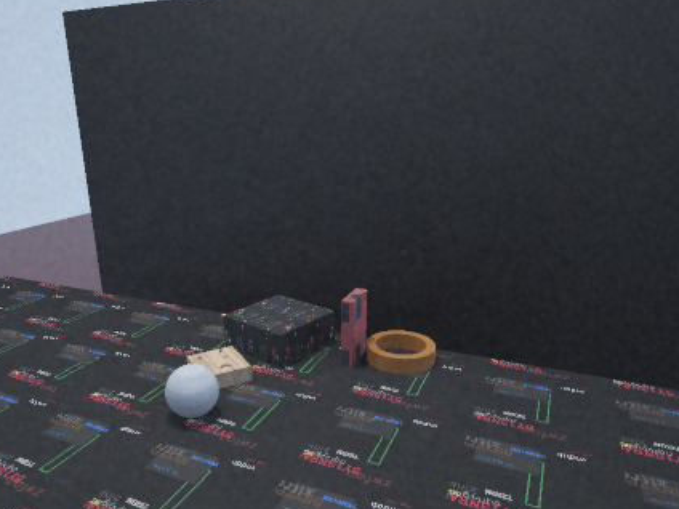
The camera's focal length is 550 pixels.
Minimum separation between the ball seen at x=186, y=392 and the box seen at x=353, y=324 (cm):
20
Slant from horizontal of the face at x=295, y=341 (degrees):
90
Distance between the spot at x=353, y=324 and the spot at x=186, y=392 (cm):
26
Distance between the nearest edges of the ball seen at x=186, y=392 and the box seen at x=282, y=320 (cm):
13
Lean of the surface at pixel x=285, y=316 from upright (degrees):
90
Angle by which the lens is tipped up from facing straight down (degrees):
75
